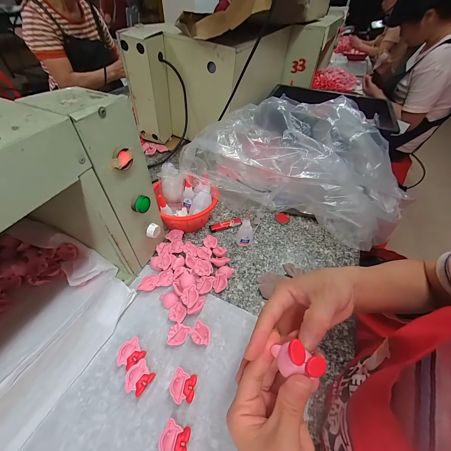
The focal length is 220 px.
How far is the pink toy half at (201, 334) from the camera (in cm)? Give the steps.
Opposite edges: (199, 320), (199, 345)
Physical size across the view ≈ 3.9 cm
Apparent size = 345 − 320 = 25 px
Depth = focal length × physical size / apparent size = 220 × 3.9 / 25 = 34.3 cm
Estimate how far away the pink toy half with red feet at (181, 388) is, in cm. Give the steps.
Opposite edges: (178, 367), (178, 404)
Physical size across the view ≈ 5.0 cm
Apparent size = 404 − 367 = 37 px
Depth = focal length × physical size / apparent size = 220 × 5.0 / 37 = 29.7 cm
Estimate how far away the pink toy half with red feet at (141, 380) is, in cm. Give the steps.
Opposite edges: (147, 365), (126, 392)
Physical size across the view ≈ 4.6 cm
Apparent size = √((147 − 126)² + (392 − 365)²) = 34 px
Depth = focal length × physical size / apparent size = 220 × 4.6 / 34 = 29.8 cm
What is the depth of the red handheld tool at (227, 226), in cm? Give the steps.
Opposite edges: (210, 229), (241, 220)
Physical size across the view ≈ 7.5 cm
Apparent size = √((241 − 210)² + (229 − 220)²) = 32 px
Depth = focal length × physical size / apparent size = 220 × 7.5 / 32 = 51.6 cm
